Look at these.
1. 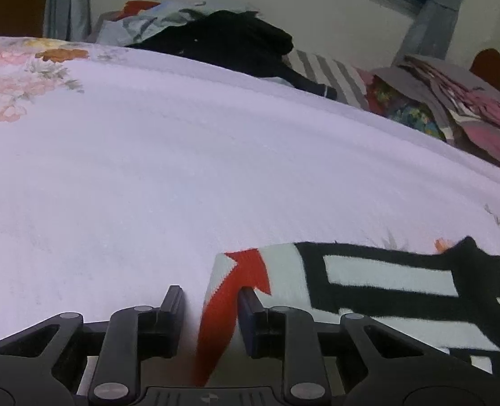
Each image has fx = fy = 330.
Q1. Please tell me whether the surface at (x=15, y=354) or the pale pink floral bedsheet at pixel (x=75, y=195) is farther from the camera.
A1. The pale pink floral bedsheet at pixel (x=75, y=195).

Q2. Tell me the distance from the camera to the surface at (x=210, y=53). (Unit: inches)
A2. Approximately 35.0 inches.

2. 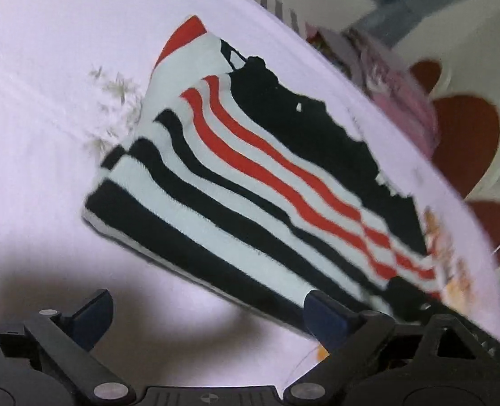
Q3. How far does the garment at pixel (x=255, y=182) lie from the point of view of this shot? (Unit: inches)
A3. Approximately 10.0 inches.

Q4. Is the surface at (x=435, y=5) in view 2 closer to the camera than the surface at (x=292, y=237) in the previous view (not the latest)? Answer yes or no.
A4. No.

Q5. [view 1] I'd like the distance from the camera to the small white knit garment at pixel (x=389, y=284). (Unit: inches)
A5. Approximately 7.3 inches.

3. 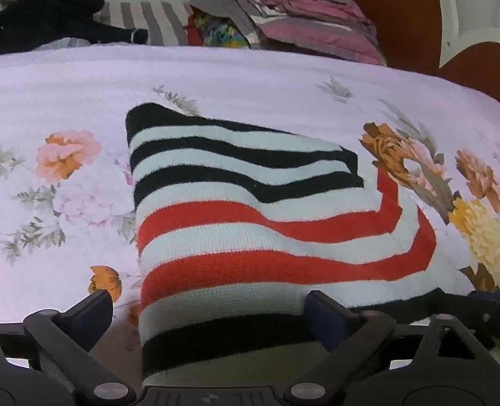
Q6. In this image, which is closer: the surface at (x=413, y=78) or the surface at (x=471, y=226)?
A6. The surface at (x=471, y=226).

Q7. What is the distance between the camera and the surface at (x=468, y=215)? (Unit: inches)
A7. Approximately 13.8 inches.

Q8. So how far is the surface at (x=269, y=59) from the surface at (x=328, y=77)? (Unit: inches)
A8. Approximately 3.7 inches.

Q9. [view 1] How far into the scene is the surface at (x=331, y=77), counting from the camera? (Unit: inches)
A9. Approximately 52.5 inches.

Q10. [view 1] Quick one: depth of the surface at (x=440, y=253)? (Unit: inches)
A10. Approximately 8.8 inches.

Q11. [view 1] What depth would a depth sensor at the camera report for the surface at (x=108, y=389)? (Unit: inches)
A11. Approximately 2.2 inches.

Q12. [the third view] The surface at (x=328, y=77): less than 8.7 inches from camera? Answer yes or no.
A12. No.

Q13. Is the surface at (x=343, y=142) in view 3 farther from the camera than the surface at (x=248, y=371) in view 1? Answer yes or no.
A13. Yes.

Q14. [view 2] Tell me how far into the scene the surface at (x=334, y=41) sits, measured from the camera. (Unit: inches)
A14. Approximately 50.4 inches.

